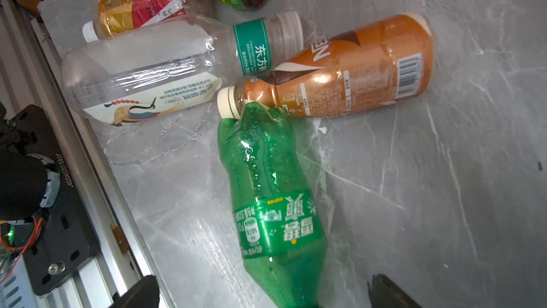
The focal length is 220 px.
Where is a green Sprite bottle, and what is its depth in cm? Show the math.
Location: (273, 208)
Edges: (239, 240), (320, 221)
Apparent size = √((320 − 239)² + (240 − 221)²) = 83 px
Actual size ≈ 5.6 cm
Depth = focal length × actual size / apparent size = 220 × 5.6 / 83 = 14.8 cm
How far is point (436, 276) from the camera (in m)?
0.16
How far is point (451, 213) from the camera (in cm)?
17.1
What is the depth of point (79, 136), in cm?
26.3
